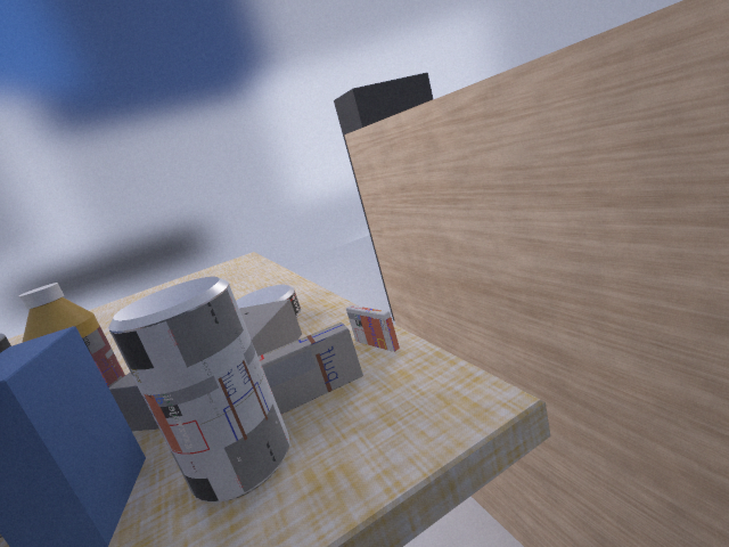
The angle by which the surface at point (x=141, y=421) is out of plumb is 0 degrees.
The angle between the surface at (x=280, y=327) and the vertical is 0 degrees.
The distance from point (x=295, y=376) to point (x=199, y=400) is 97 mm.
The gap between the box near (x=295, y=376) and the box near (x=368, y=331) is 32 mm.
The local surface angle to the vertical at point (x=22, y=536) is 0 degrees.
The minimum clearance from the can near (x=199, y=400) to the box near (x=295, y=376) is 6 mm.
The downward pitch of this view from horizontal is 17 degrees.
